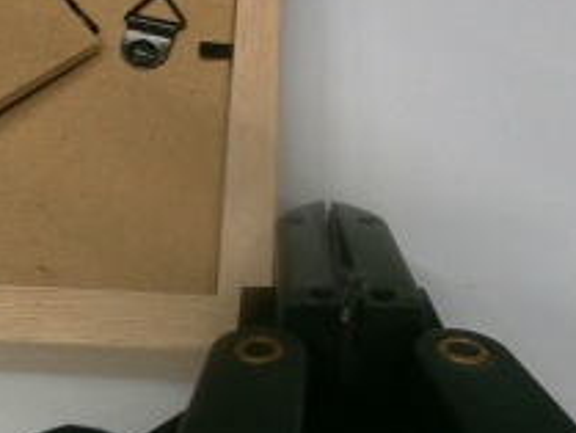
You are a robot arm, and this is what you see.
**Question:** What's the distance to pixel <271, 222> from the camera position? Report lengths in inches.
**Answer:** 4.2 inches

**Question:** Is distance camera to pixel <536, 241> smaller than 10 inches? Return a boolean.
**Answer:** True

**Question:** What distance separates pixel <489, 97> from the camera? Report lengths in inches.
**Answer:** 6.2 inches

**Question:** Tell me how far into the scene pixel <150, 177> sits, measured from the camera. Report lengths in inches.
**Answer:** 4.9 inches

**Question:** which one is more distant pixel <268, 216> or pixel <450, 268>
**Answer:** Pixel <450, 268>

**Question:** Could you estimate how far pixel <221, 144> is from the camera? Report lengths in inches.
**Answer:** 5.1 inches

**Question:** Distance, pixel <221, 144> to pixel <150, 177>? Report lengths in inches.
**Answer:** 0.7 inches

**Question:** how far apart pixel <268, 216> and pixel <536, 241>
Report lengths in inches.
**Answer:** 2.7 inches

